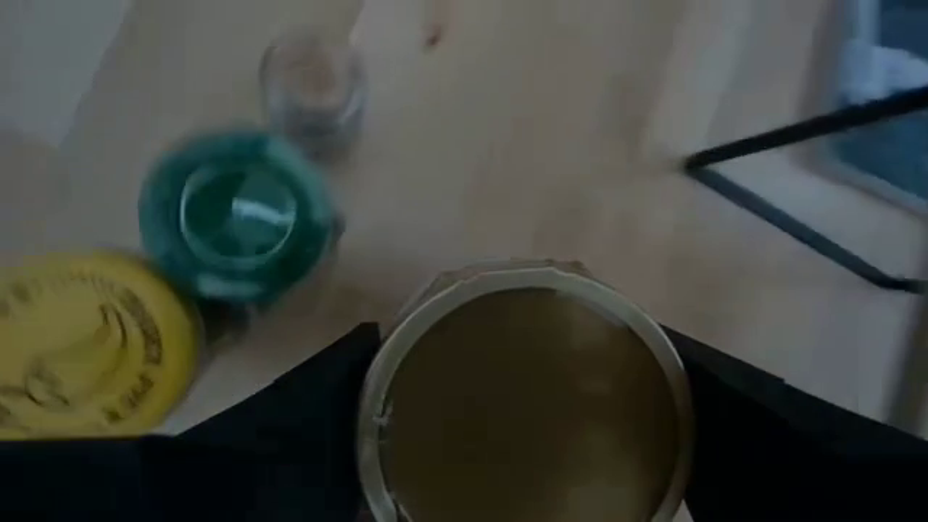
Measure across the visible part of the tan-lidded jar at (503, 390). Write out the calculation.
True size: about 5.6 cm
Edge pixels: (363, 390), (689, 390)
Size in pixels = 689 - 363 = 326 px
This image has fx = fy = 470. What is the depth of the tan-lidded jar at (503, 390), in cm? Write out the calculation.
Distance from the camera = focal length * true size / size in pixels = 470 * 5.6 / 326 = 8.1 cm
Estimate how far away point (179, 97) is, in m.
0.212
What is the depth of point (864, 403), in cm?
33.7
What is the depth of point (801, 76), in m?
0.323
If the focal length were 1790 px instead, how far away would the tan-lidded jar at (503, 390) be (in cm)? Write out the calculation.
Distance from the camera = focal length * true size / size in pixels = 1790 * 5.6 / 326 = 30.7 cm
